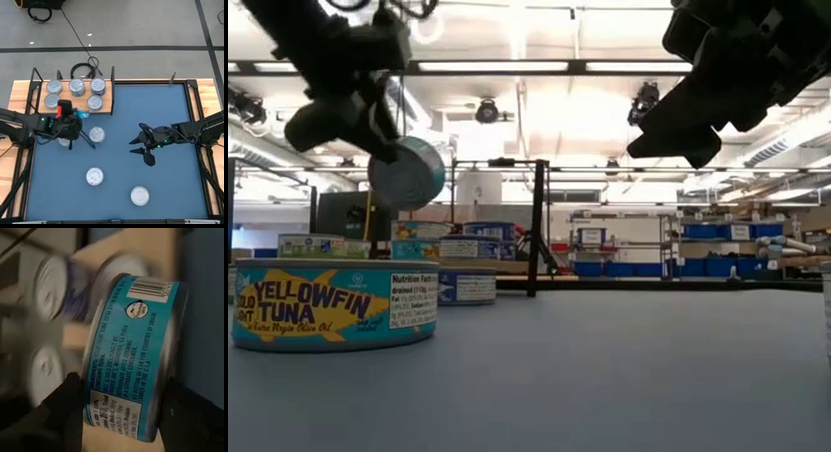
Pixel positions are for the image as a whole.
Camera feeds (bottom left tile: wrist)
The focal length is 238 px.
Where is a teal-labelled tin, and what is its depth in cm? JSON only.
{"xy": [133, 358], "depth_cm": 8.7}
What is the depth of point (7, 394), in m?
2.388
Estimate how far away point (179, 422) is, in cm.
7.7
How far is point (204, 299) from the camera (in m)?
0.253
